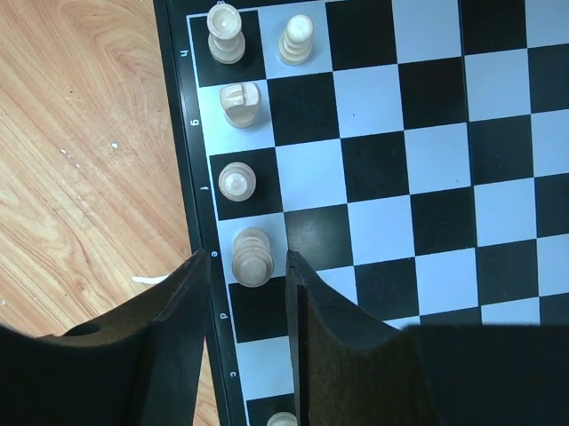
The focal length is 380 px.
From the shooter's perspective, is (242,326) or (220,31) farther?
(242,326)

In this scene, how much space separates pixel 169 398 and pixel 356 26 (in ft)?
0.564

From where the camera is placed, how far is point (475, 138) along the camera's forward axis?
0.193 m

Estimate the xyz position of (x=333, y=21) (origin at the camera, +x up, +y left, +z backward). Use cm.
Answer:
(8.9, -2.3, -17.9)

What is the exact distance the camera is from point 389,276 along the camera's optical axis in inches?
7.75

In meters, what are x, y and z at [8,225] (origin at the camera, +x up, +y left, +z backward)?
(-0.007, 0.143, -0.188)

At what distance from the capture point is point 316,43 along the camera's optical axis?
179mm

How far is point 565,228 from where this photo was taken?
0.670 ft

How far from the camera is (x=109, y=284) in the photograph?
198 mm

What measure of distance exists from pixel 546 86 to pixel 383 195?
97mm

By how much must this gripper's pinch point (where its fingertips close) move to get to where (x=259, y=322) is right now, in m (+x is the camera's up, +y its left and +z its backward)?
(-0.037, -0.001, -0.044)

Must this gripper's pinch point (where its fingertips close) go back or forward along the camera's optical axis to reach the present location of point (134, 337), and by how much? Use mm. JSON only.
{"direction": "back", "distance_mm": 85}

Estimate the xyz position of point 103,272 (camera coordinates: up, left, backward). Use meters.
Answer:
(-0.031, 0.096, -0.196)

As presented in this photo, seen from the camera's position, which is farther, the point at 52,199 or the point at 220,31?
the point at 52,199

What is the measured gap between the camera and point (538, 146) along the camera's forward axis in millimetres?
197

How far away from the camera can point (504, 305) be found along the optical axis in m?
0.206

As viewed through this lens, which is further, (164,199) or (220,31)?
(164,199)

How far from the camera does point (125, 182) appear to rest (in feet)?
0.631

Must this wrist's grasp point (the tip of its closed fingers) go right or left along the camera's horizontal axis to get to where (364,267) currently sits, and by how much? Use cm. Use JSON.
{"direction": "right", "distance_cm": 5.4}

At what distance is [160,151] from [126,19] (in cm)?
6.7

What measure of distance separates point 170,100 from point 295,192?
73 millimetres

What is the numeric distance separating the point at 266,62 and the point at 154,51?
0.058m

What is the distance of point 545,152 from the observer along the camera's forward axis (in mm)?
198

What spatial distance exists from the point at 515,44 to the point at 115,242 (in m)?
0.223

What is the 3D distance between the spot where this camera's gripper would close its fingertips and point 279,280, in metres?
0.046
